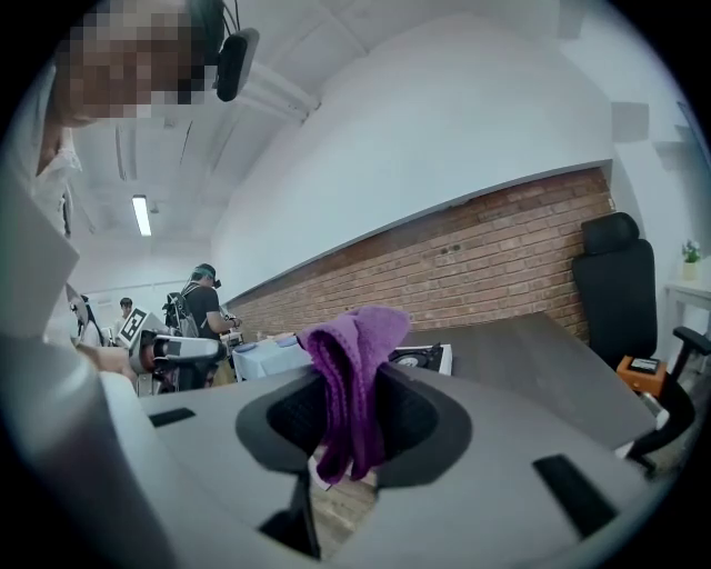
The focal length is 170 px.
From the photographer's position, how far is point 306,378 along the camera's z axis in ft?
0.258

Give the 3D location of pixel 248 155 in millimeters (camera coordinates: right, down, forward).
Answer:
(-1397, -1674, 1684)

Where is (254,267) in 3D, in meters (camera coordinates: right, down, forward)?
(-1.248, -0.177, 1.932)

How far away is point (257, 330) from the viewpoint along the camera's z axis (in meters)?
2.446

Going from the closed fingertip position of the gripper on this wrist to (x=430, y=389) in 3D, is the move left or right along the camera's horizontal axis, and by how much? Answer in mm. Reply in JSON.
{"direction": "right", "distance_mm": 41}

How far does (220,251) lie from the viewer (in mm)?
2913

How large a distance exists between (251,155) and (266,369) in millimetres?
2520

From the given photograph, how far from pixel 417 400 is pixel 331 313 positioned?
1404mm

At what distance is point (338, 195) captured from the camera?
109.3 centimetres

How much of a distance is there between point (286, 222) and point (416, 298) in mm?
1303

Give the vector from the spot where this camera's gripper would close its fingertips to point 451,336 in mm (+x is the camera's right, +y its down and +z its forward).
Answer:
(519, 235, 674)

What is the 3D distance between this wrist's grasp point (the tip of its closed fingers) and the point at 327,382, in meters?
0.024

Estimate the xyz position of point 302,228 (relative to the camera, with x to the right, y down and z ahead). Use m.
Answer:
(-0.428, -0.443, 1.333)

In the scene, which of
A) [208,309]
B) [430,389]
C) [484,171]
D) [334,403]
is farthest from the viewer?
[208,309]

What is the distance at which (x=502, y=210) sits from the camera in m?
0.672

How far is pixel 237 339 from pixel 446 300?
3793 mm

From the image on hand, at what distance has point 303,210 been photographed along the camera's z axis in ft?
4.293

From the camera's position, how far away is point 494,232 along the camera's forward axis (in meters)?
0.713

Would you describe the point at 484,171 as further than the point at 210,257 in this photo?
No

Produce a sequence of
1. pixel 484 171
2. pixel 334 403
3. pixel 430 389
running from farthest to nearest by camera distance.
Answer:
pixel 484 171
pixel 334 403
pixel 430 389

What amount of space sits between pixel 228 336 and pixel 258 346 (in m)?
2.231

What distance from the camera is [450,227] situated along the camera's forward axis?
84.7cm

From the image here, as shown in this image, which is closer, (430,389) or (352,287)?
(430,389)

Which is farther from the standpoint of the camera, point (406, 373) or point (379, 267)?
point (379, 267)

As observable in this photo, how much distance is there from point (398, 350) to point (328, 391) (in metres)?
0.616

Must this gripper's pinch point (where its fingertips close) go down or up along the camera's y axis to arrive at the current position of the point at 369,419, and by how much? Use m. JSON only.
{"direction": "down", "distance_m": 0.033}

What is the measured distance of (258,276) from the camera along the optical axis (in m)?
1.900
